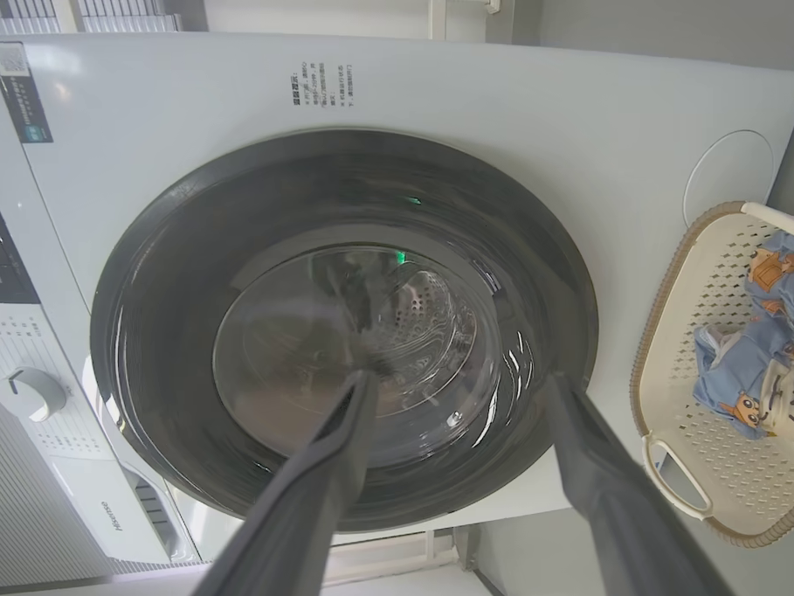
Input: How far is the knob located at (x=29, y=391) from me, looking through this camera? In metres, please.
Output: 0.398 m
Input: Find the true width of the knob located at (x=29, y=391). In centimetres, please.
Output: 5.2 cm
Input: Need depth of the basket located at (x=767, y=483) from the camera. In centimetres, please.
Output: 45.6 cm
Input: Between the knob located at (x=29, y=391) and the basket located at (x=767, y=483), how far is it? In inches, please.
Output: 29.8 in
